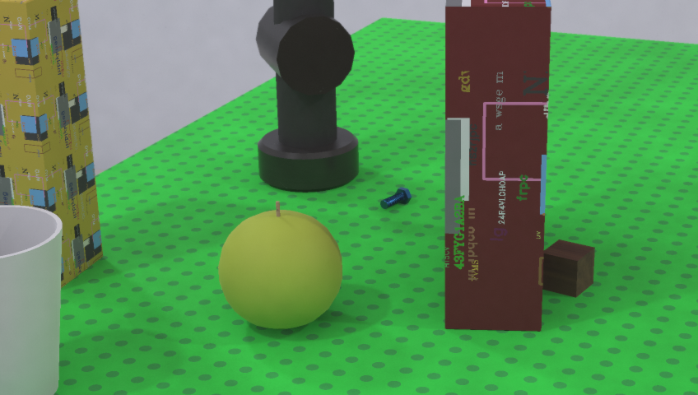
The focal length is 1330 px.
Pixel x=627, y=214 or the cube seen at x=568, y=267, farther from camera?
(1) the cube seen at x=568, y=267 (2) pixel x=627, y=214
Answer: 2
Checking: how far is the box seen at x=495, y=162 from my camera right now?
(1) 22.6 inches (2) 32.7 inches (3) 15.6 inches
Answer: 2
Which has more distance from the camera: pixel x=51, y=198 or pixel x=309, y=152?
(1) pixel x=309, y=152 (2) pixel x=51, y=198
Answer: 1
Would you say the bolt seen at x=397, y=198 sits under 100 inches away from the camera?
(1) Yes (2) No
Answer: 1
Checking: how far is pixel x=137, y=295 from my camera right now?
(1) 36.9 inches (2) 61.2 inches
Answer: 1
Check: pixel x=86, y=52 nearer than 300 inches to camera?
(1) Yes (2) No
Answer: 1
How far does the box seen at x=495, y=162 sit from the cube seen at x=568, y=267?
(1) 2.3 inches (2) 4.9 inches
Answer: 2
What depth would a depth sensor at the camera report for pixel x=468, y=229?
(1) 33.4 inches (2) 109.4 inches (3) 60.5 inches
Answer: 1
